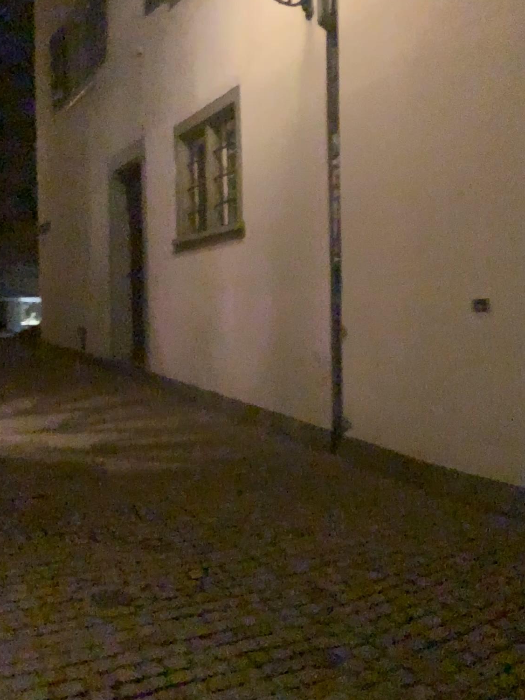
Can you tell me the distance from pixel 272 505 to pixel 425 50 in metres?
3.06

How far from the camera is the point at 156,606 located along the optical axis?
10.7 feet

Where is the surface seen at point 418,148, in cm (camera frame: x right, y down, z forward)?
(103, -133, 487)

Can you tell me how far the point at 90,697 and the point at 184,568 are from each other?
1138 millimetres

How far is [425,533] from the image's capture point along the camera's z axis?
4.05 metres

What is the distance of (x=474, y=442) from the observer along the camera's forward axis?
4589 millimetres

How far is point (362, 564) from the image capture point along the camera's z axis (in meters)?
3.71

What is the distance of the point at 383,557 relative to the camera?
3.78 meters

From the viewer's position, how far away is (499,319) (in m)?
4.36

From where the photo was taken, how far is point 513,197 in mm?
4224

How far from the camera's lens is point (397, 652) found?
9.58 ft

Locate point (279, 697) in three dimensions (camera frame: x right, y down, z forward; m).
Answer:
(0.06, 1.18, 2.60)

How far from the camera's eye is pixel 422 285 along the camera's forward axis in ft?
16.1

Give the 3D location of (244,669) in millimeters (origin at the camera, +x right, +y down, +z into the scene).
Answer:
(-65, 1152, 2772)
